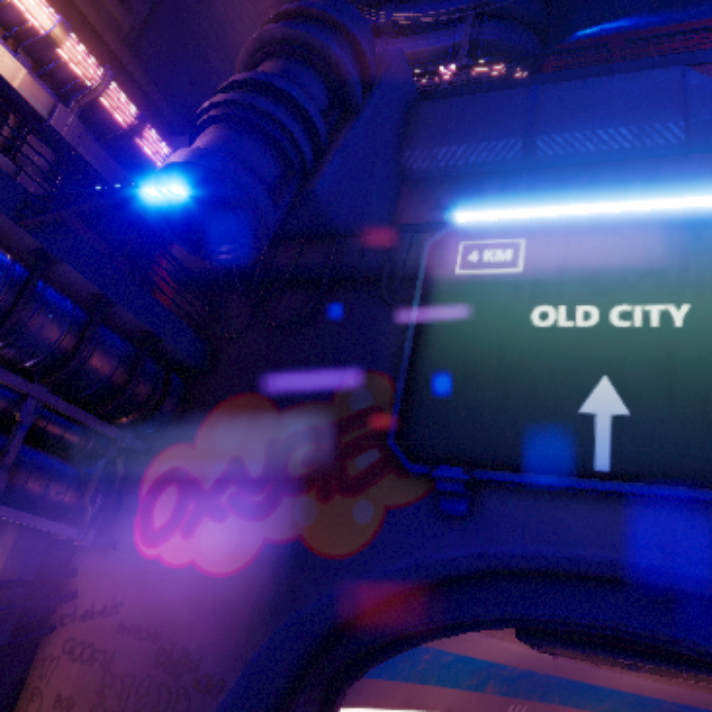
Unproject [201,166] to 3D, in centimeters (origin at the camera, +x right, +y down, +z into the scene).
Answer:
(-295, -367, 1204)

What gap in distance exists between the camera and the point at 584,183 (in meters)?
16.3

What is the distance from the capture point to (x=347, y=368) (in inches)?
548

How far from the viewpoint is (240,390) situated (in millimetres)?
14761

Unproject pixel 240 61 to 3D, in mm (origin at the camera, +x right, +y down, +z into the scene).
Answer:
(-2938, -7604, 15965)

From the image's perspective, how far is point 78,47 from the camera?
17096 mm

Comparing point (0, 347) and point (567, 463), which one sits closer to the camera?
point (567, 463)

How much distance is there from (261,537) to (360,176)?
361 inches

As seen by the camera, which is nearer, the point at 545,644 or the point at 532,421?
the point at 532,421

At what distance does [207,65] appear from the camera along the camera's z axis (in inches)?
1082

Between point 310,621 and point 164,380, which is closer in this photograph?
point 310,621

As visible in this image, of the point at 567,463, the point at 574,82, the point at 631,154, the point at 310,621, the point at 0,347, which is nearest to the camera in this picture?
the point at 567,463

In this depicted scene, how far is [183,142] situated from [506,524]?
60.0 ft

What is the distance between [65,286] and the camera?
42.0 feet

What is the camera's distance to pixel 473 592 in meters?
13.3

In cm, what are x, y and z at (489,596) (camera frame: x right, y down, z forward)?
(283, 503, 1311)

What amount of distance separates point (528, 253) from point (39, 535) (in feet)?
38.3

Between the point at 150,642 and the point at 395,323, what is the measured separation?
8220 mm

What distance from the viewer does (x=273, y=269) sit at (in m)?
15.8

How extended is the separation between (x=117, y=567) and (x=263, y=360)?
17.9 ft

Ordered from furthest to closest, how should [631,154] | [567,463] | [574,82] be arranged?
[574,82] → [631,154] → [567,463]

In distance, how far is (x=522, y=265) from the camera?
1271cm

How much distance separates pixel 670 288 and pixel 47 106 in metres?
16.2
